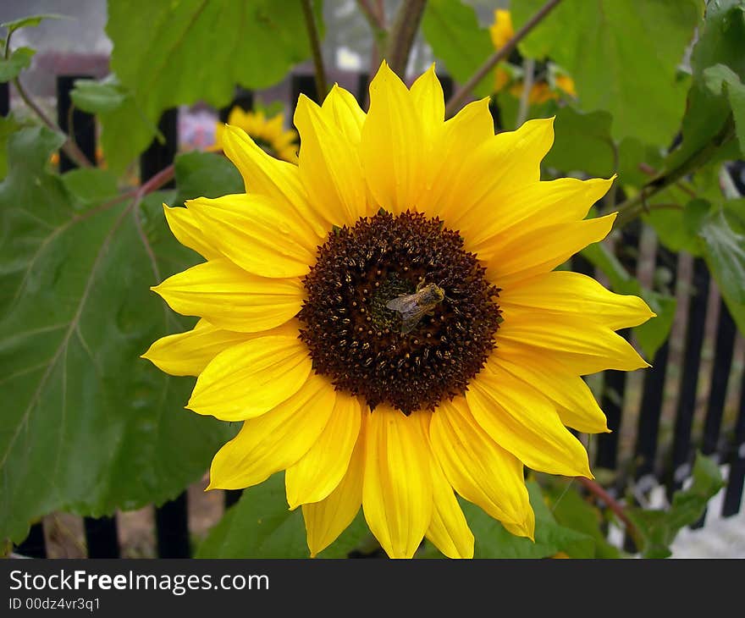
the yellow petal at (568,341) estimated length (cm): 3.8
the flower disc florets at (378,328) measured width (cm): 4.8
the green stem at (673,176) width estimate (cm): 0.4
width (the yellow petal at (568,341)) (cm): 1.3
